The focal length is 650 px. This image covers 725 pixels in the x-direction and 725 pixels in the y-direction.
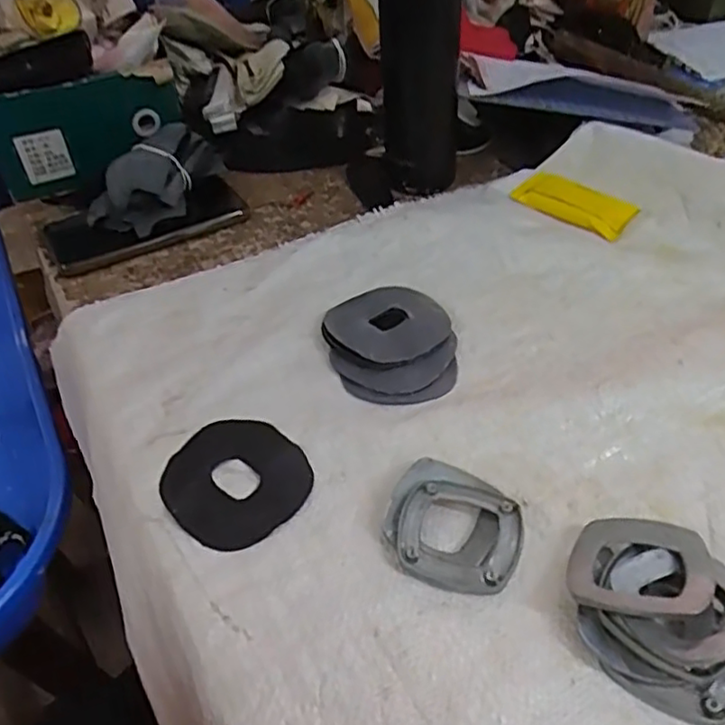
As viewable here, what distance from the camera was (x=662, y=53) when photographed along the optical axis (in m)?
0.767

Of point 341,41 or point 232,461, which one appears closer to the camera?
point 232,461

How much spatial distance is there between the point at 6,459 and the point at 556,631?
61.9 cm

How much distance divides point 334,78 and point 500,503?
0.548 metres

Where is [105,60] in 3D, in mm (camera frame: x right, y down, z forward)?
(-262, -306, 664)

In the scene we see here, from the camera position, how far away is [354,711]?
0.285 meters

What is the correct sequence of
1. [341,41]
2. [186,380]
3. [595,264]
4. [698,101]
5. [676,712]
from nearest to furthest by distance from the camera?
[676,712], [186,380], [595,264], [698,101], [341,41]

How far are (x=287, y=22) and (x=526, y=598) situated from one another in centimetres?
72.5

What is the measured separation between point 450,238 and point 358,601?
32.0cm

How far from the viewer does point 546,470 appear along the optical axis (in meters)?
0.374

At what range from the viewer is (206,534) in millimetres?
347

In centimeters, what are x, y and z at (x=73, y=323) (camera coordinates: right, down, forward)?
(-21.3, -2.9, 48.2)

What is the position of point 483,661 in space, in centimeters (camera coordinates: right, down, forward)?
(5.5, 13.6, 29.8)

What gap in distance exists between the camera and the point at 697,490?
0.360 metres

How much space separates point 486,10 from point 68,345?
57.3cm

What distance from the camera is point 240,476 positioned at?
1.222 ft

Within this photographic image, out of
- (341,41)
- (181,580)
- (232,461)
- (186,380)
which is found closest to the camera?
(181,580)

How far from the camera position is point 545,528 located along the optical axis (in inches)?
13.56

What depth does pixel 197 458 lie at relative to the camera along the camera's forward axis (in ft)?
1.254

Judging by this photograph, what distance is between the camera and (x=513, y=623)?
0.310 metres

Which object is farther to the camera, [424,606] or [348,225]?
[348,225]

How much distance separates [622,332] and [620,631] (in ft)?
0.716

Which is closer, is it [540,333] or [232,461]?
[232,461]
